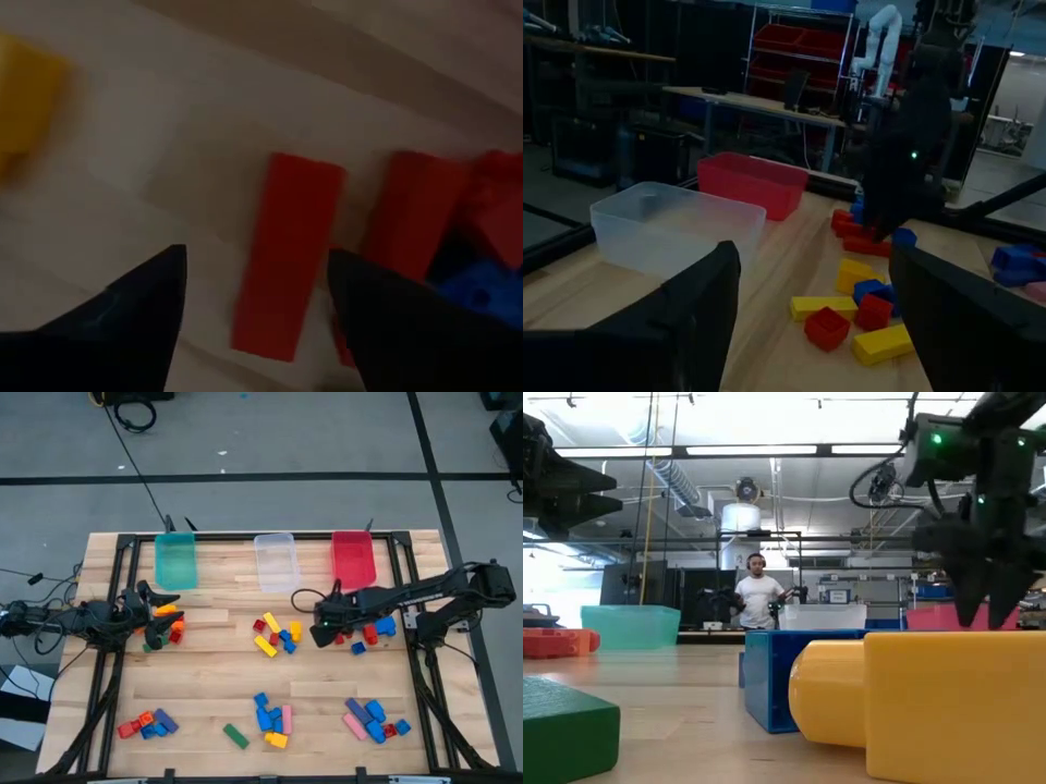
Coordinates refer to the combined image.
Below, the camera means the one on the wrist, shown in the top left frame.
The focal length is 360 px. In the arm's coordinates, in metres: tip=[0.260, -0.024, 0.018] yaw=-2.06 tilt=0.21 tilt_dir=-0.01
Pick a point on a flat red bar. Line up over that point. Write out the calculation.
Flat red bar: at (288, 253)
Spot straight below the gripper: (262, 244)
Error right in the image ~ 0.009 m
Error up in the image ~ -0.003 m
Image right, in the arm's axes = (cos(yaw), sin(yaw)) = (cos(-2.06), sin(-2.06)) = (-0.470, -0.883)
Image up, in the arm's axes = (-sin(yaw), cos(yaw)) = (0.883, -0.470)
Move = error right * image right + error up * image up = 0.009 * (-0.470, -0.883) + (-0.003) * (0.883, -0.470) = (-0.007, -0.007) m
Target = tip + move = (0.260, -0.024) + (-0.007, -0.007) = (0.253, -0.031) m
Length of the move = sqrt((-0.007)**2 + (-0.007)**2) = 0.010 m
Lined up before moving (within 0.02 m)? 0.010 < 0.02, so yes
